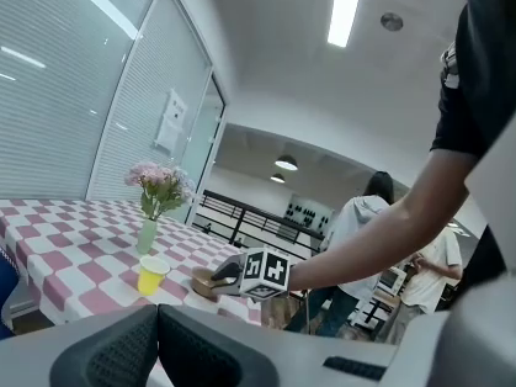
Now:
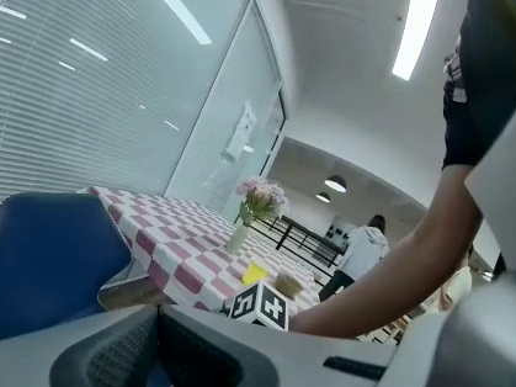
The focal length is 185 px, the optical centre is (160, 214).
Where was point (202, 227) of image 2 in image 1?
[119, 227]
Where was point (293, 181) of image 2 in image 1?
[245, 167]
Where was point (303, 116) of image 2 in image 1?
[245, 100]
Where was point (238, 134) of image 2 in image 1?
[167, 124]
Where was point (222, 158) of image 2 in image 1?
[153, 151]
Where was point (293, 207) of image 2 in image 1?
[249, 192]
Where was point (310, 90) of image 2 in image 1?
[249, 74]
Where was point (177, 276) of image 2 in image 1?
[46, 292]
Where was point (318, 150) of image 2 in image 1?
[262, 133]
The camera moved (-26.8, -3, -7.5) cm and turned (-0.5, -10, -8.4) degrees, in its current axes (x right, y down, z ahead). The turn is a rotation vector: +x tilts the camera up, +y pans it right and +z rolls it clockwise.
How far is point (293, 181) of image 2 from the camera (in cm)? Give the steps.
Match in image 1: (245, 167)
Lens distortion: too large to triangulate
Depth by eye ~ 417.6 cm
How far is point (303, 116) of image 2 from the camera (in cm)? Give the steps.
Match in image 1: (245, 100)
Lens distortion: too large to triangulate
Depth by eye ~ 234.6 cm
